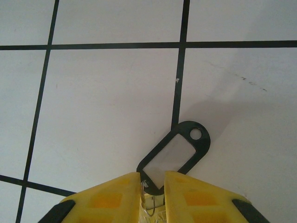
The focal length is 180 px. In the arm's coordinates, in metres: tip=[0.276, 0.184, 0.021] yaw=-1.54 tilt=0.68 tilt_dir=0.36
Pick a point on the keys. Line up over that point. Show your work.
Keys: pixel (174, 155)
Going straight down, the gripper lands at: (156, 177)
Gap right in the picture ≈ 0.011 m
Gap up in the picture ≈ 0.013 m
Picture right, in the arm's axes = (cos(yaw), sin(yaw)) = (cos(-1.54), sin(-1.54)) = (0.031, -1.000)
Picture up, in the arm's axes = (-sin(yaw), cos(yaw)) = (1.000, 0.031)
Move = gap right · picture right + gap up · picture up = 0.011 · (0.031, -1.000) + 0.013 · (1.000, 0.031) = (0.013, -0.011) m
Goal = tip + move = (0.276, 0.184) + (0.013, -0.011) = (0.289, 0.173) m
Length of the move = √(0.013² + (-0.011)²) = 0.017 m
Already lined up (within 0.02 m)? 0.017 < 0.02, so yes
